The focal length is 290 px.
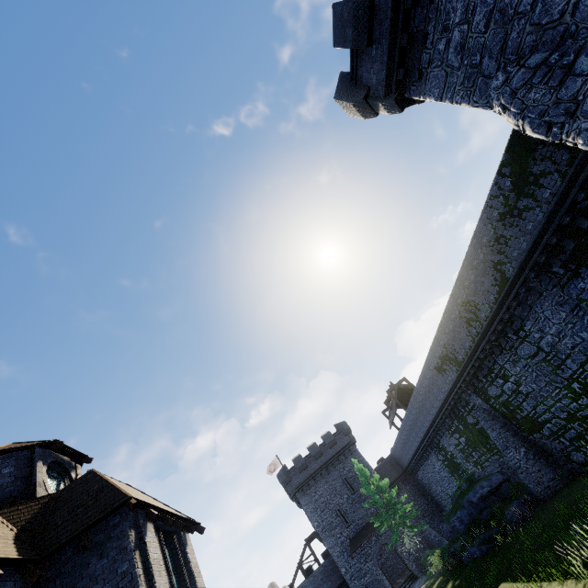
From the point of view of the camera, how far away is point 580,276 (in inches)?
492

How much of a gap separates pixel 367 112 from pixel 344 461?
40656 millimetres

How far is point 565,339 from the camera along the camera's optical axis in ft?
46.9

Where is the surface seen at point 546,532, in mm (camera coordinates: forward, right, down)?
(14273, 12244, 11575)

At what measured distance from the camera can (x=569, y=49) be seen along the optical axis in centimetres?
750

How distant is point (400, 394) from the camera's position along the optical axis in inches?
1438

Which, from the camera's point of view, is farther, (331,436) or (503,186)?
(331,436)

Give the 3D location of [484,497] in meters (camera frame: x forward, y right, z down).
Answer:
(20.56, 13.33, 14.23)

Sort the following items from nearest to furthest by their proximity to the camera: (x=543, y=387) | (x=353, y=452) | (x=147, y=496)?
1. (x=147, y=496)
2. (x=543, y=387)
3. (x=353, y=452)

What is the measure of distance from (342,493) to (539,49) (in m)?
43.2

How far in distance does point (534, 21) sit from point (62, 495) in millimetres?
23133

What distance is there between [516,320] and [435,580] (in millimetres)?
22431

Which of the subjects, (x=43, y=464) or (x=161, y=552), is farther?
(x=43, y=464)

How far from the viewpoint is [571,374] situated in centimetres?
1488

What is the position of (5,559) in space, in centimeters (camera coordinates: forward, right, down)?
(858, -840, 776)

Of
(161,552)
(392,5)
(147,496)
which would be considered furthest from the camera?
(147,496)

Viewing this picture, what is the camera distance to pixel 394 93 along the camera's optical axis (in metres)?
11.8

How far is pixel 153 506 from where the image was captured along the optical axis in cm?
1177

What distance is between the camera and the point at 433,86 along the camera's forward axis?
10.8 m

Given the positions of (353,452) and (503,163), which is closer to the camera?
(503,163)

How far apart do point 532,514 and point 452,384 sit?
27.0 ft

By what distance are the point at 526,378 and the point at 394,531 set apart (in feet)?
68.8

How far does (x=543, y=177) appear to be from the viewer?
37.9 feet
